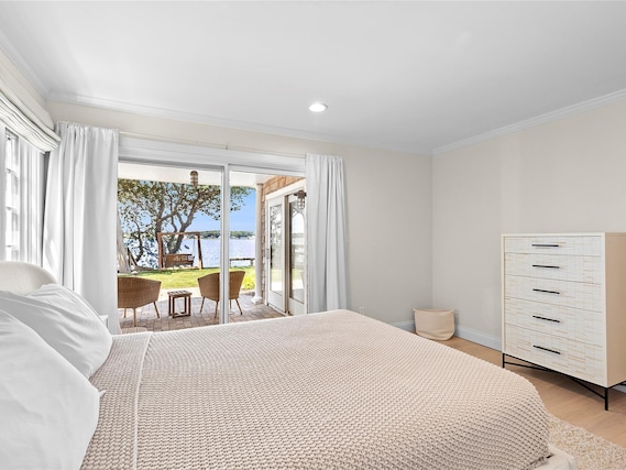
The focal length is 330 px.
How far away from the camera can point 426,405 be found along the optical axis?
117 cm

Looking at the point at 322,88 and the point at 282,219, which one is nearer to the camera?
the point at 322,88

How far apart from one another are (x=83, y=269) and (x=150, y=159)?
1.18m

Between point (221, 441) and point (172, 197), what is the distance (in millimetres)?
2969

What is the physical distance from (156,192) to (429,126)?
3018 millimetres

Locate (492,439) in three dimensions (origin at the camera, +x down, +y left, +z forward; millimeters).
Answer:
(696, -608, 1148)

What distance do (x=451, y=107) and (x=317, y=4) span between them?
190 centimetres

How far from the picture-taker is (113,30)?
6.60 ft

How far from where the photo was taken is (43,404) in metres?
0.82

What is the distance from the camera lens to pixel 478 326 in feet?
13.6

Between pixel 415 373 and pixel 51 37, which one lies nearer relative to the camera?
pixel 415 373

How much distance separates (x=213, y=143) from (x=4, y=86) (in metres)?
1.84

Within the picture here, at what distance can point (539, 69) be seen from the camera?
2507mm

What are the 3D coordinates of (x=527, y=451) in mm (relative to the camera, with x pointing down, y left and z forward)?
(798, -788, 1244)

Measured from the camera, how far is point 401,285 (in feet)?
14.9

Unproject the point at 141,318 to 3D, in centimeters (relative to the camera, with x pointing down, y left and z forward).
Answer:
(84, 173, 332)

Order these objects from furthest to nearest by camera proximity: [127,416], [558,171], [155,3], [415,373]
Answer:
[558,171] > [155,3] > [415,373] > [127,416]

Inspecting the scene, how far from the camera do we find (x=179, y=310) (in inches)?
139

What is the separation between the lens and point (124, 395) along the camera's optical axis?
1174 mm

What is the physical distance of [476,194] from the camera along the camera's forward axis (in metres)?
4.12

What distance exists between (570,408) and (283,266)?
324 centimetres

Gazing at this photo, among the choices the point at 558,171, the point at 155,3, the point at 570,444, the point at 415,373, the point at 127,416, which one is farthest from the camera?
the point at 558,171

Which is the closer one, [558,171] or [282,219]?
[558,171]
